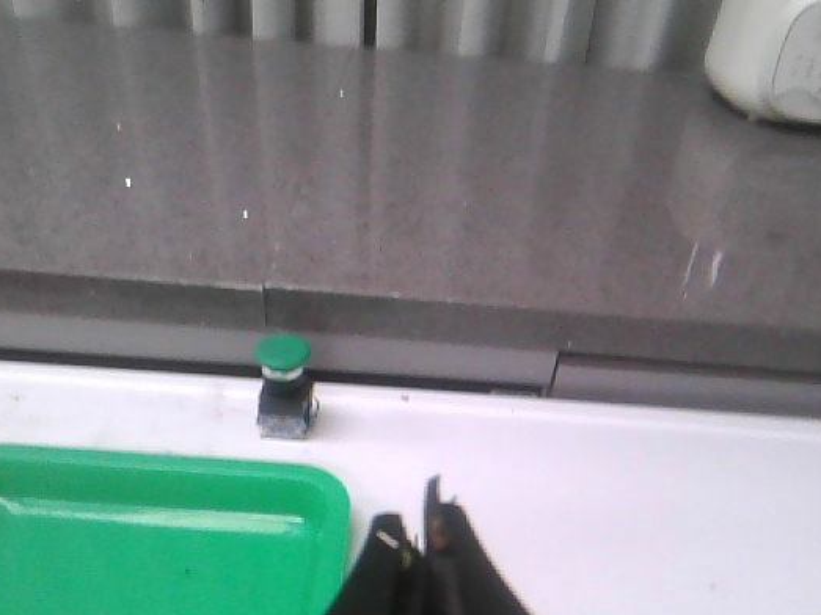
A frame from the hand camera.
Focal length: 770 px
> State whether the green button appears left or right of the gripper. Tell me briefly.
The green button? left.
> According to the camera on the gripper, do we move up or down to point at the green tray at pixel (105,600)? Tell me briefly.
The gripper should go down.
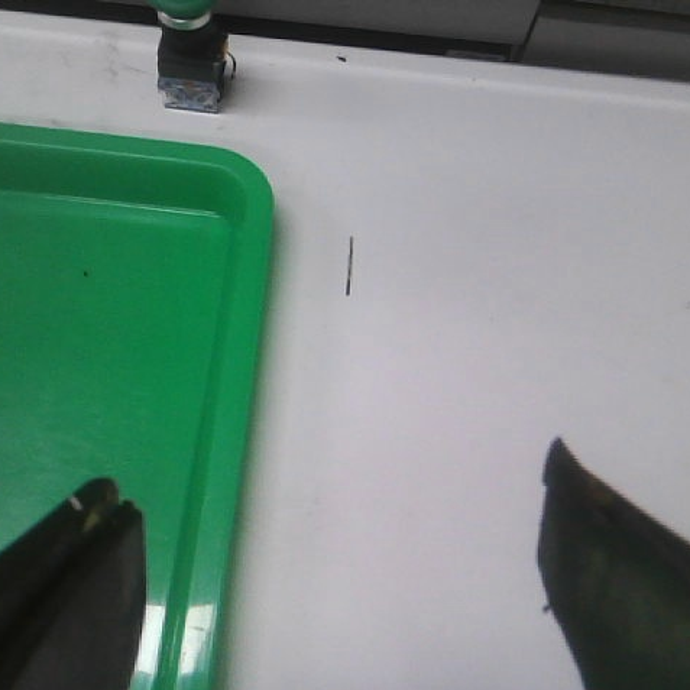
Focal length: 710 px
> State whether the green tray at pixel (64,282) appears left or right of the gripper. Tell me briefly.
The green tray? left.
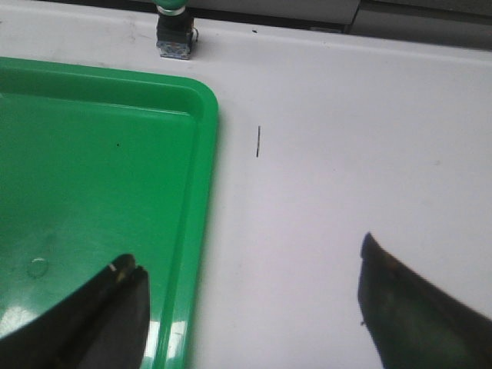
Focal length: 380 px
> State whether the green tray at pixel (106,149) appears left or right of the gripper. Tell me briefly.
The green tray? left.
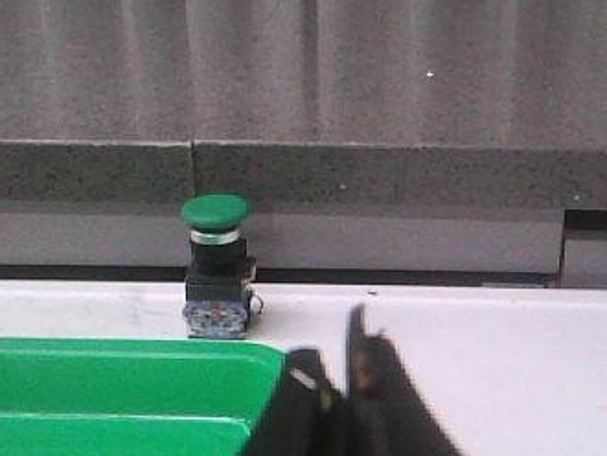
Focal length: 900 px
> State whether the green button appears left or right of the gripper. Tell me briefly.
The green button? left.
